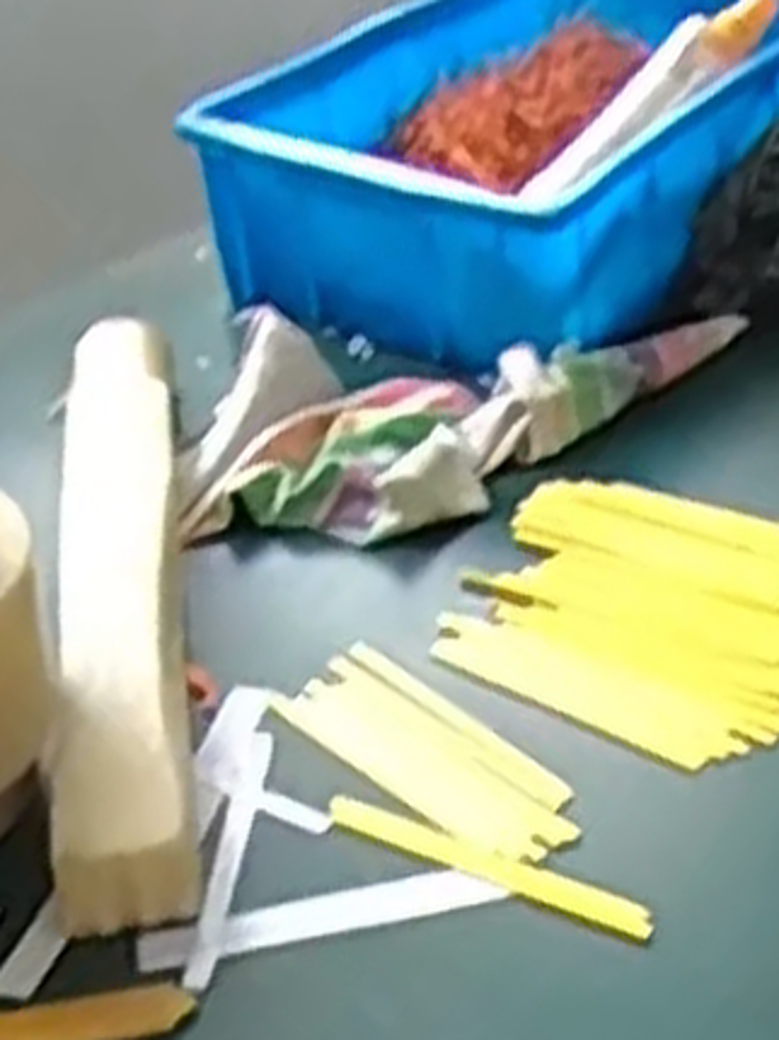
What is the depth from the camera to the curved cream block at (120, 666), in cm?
68.1
